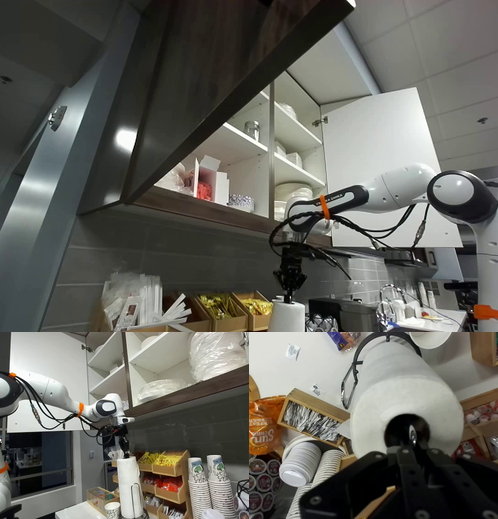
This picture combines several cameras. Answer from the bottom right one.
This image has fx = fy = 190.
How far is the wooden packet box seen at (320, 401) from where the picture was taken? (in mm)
Around 535 millimetres.
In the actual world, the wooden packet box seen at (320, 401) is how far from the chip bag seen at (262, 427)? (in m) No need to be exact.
It's about 0.16 metres.
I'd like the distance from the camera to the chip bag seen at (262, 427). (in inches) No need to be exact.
19 inches or so.
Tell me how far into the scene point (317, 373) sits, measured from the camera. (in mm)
Approximately 505 millimetres.
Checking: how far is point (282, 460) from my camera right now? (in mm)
About 600 millimetres.
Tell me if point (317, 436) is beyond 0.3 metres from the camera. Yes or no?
Yes.
